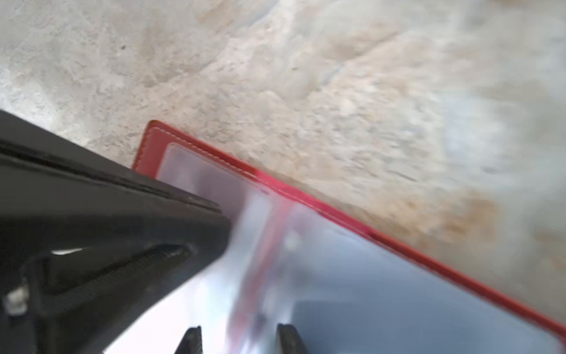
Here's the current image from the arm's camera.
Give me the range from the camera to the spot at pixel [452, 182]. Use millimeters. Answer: 95 mm
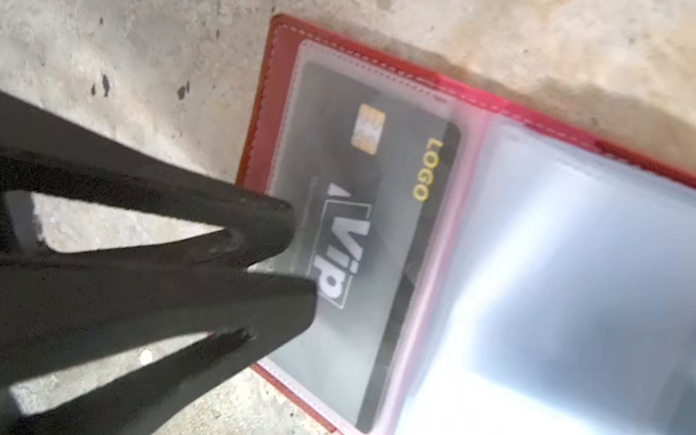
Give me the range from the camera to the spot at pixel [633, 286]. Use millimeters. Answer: 107 mm
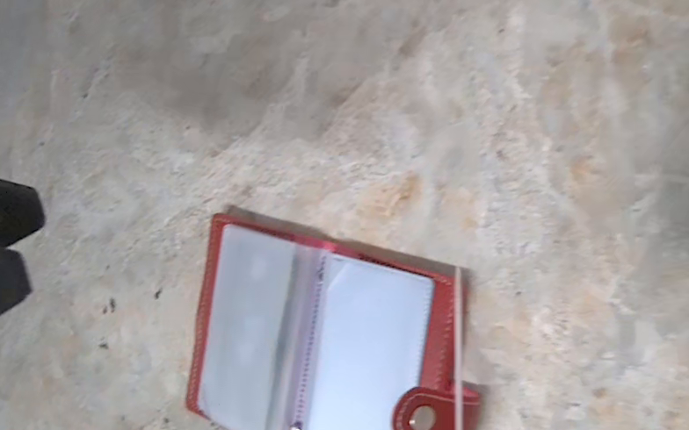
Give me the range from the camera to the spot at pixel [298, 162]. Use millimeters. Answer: 318 mm
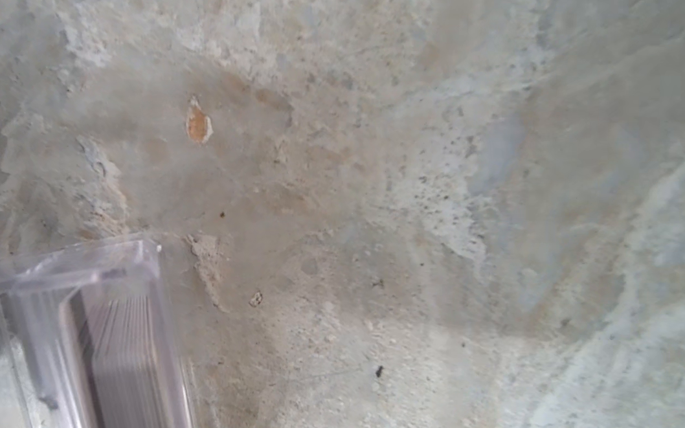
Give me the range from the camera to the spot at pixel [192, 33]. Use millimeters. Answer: 130 mm
